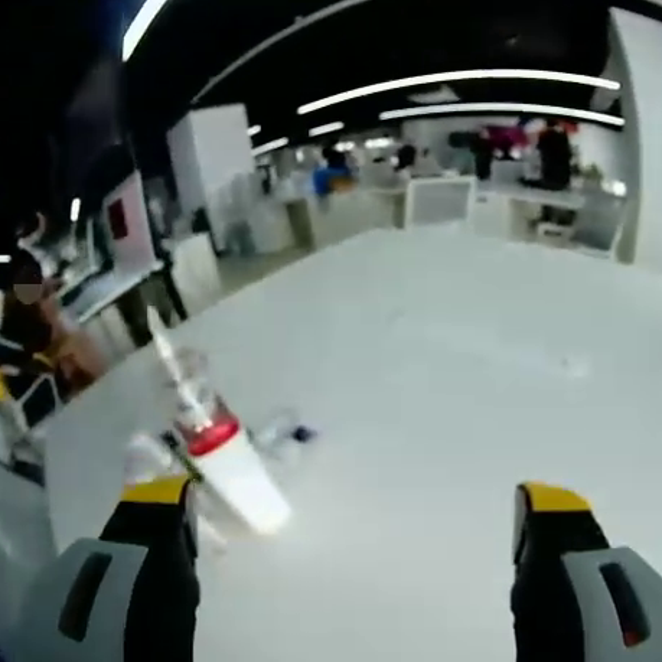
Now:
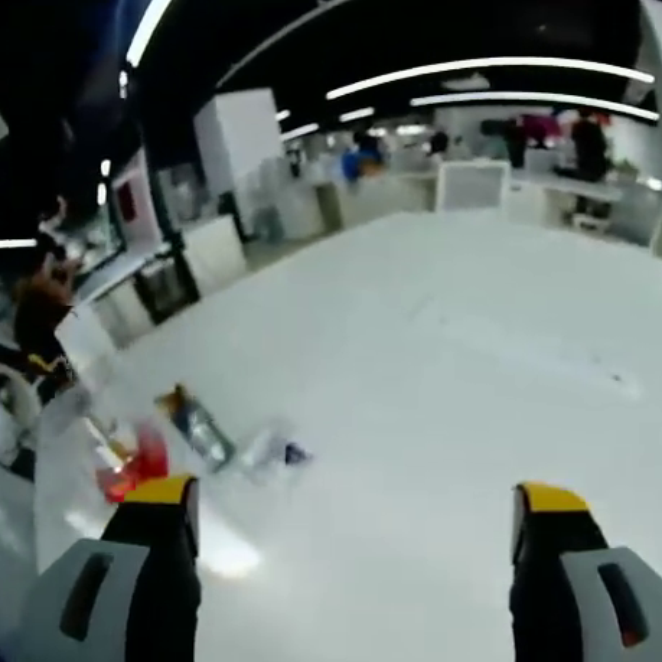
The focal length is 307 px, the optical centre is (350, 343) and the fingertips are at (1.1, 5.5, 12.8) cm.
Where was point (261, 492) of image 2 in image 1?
[270, 479]
